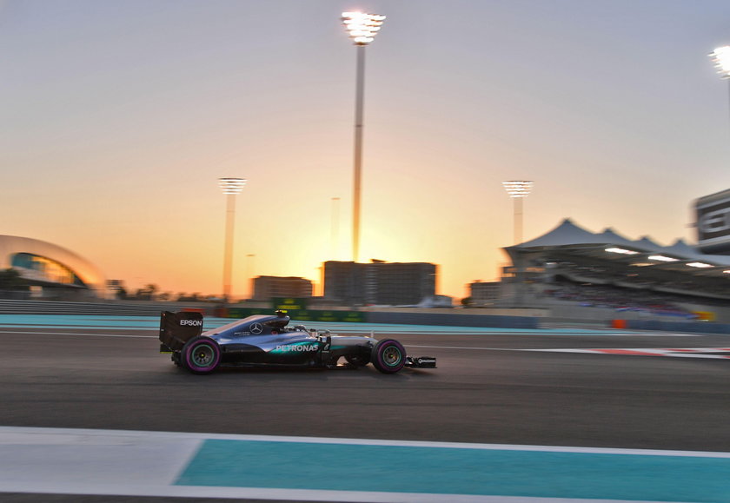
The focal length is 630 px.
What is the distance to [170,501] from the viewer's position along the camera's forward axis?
376 centimetres

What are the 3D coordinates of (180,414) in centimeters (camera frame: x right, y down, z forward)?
(-185, 163, 627)

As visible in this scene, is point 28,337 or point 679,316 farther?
point 679,316

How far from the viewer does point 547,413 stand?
6.96 metres

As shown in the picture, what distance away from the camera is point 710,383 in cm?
991

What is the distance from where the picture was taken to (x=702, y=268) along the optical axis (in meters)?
59.0

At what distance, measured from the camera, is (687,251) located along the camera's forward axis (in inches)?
2255

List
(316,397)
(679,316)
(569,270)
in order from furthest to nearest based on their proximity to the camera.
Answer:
(569,270) → (679,316) → (316,397)

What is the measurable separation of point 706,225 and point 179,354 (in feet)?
90.8

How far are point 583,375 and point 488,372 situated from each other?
5.25 feet

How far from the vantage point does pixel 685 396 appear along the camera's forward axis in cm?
845

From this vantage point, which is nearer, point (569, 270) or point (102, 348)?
point (102, 348)

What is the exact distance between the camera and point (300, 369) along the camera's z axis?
33.4ft

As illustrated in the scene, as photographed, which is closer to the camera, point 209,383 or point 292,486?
point 292,486

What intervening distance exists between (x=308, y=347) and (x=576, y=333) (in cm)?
2036

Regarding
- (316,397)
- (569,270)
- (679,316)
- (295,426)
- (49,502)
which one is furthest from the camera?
(569,270)

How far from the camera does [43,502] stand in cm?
371

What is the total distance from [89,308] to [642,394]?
34.8 meters

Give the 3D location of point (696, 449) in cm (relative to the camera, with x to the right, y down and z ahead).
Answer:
(290, 173, 548)

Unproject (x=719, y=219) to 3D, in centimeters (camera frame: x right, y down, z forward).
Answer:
(1617, -147, 2862)

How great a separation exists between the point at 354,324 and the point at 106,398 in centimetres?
2189

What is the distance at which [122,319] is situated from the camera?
101 feet

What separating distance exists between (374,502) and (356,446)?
4.33ft
